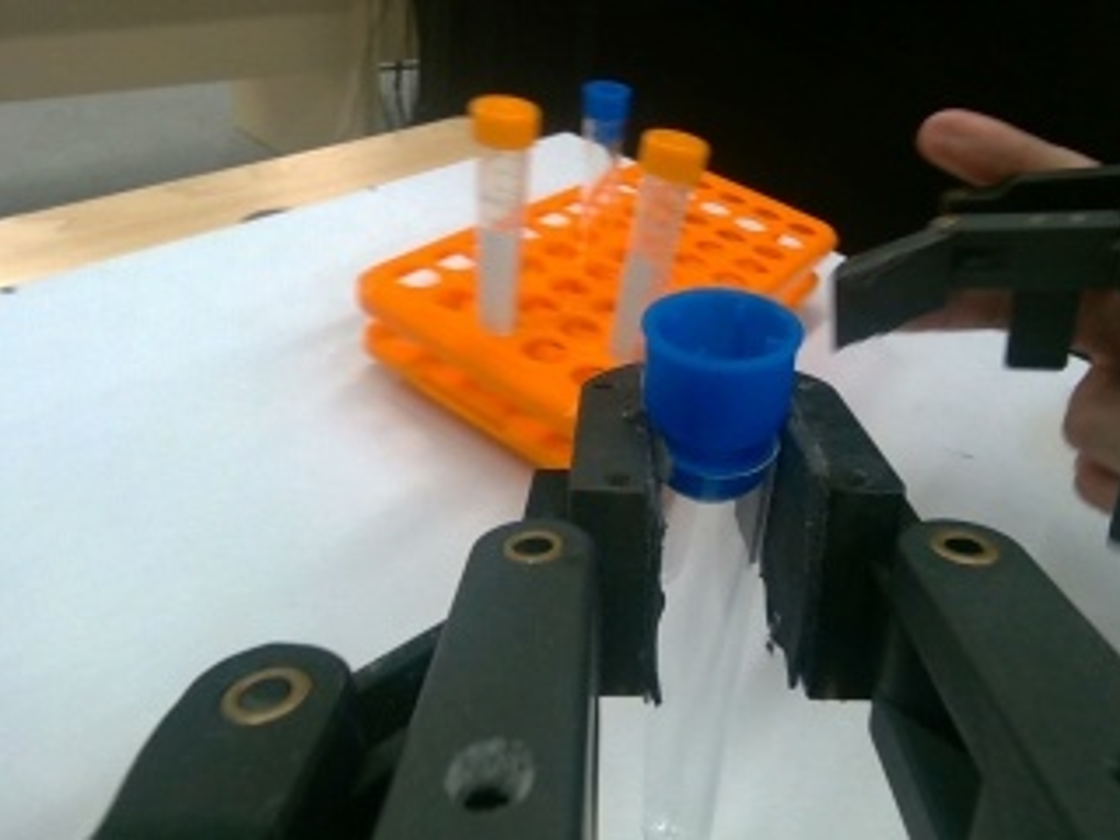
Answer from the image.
depth from camera for the orange rack at column 505, row 379
274 millimetres.

What does the blue cap at column 722, row 337 measure lengthwise?
26 millimetres.

How wide do my fingers need to spread to hold the blue cap at column 722, row 337?
17 millimetres.

nearer the camera? the orange cap at column 505, row 113 or the blue cap at column 722, row 337
The blue cap.

